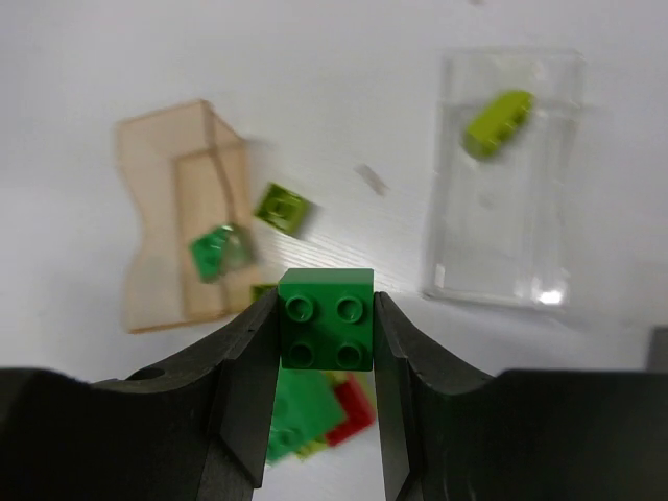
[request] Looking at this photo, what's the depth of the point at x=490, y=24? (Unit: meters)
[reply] 0.323 m
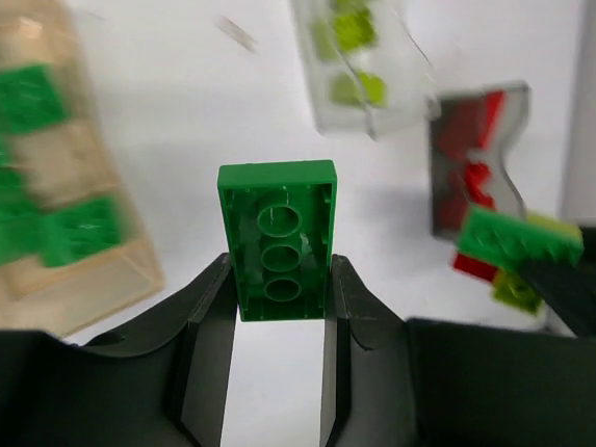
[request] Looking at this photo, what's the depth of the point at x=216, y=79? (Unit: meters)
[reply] 0.285 m
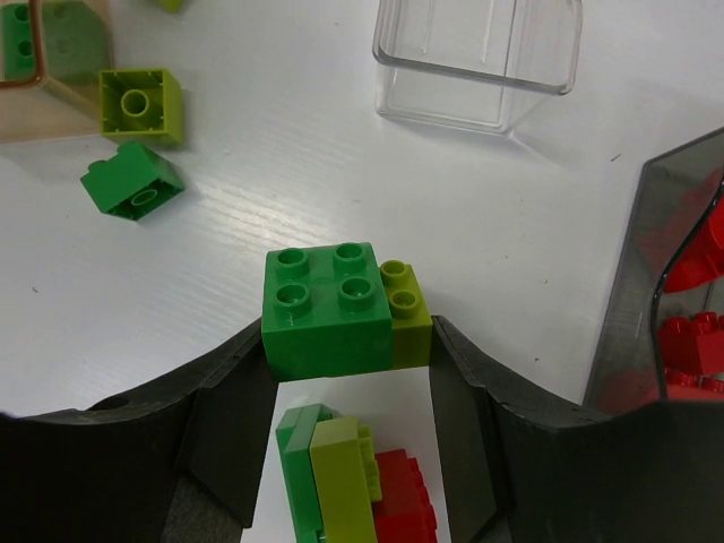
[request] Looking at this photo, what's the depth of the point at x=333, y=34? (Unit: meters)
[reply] 0.235 m
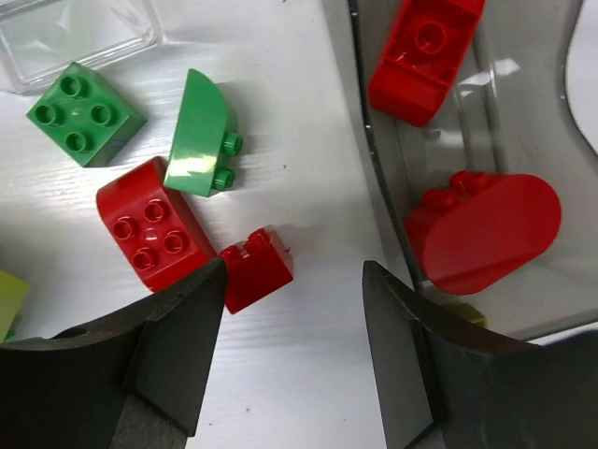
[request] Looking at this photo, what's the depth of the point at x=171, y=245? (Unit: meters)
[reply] 0.164 m
